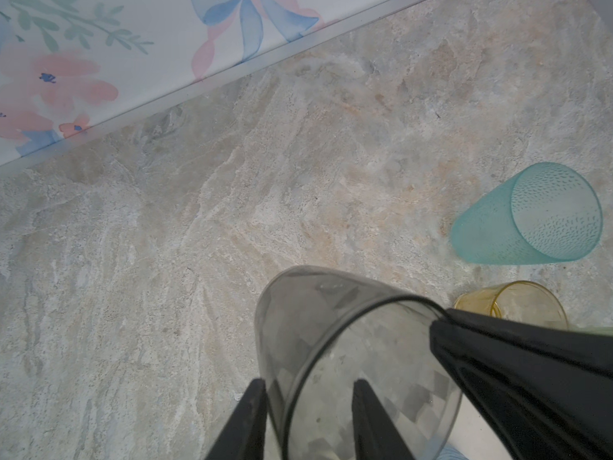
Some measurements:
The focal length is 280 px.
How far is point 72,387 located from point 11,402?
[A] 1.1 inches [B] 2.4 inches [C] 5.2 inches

B

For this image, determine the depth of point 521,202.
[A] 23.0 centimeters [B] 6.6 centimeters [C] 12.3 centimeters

A

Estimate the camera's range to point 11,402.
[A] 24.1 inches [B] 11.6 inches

B

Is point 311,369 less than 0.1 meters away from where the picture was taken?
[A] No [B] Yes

B

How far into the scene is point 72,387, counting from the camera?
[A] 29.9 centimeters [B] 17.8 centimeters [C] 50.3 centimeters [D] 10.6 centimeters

A

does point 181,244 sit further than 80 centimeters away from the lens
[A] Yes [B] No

B

